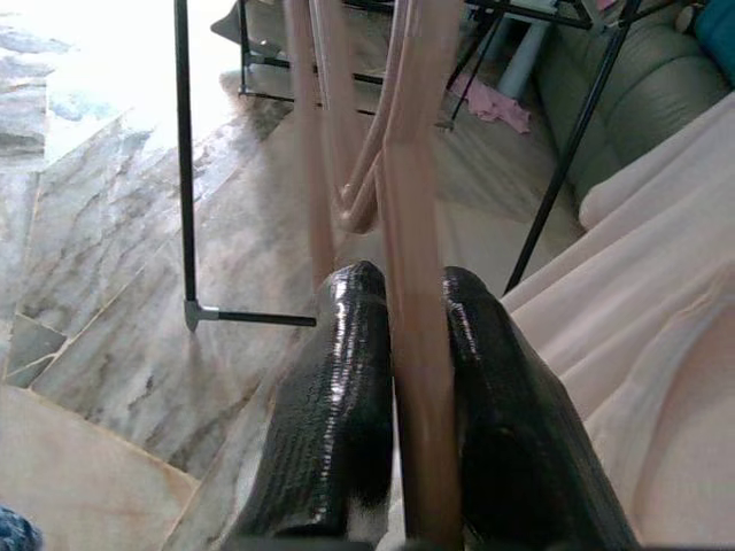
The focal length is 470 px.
- What's nearer the camera in this picture, the point at (29, 85) or the point at (403, 133)?
[A] the point at (403, 133)
[B] the point at (29, 85)
- A
- Checking: how far is the point at (415, 200) from my camera right now?
[A] 5.6 inches
[B] 2.6 inches
- B
- What's the camera depth reading for the point at (399, 199)?
[A] 1.7 inches
[B] 3.9 inches
[C] 1.2 inches
[D] 2.6 inches
- D
- From the camera's point of view, which is nearer: the point at (28, 106) or the point at (221, 342)?
[A] the point at (221, 342)
[B] the point at (28, 106)
- A
- The point at (431, 54) — depth?
[A] 5.1 inches
[B] 2.5 inches
- B
- How much is the distance from the point at (431, 54) to the point at (29, 85)?
[A] 23.8 inches
[B] 11.0 inches
[C] 51.3 inches
- C
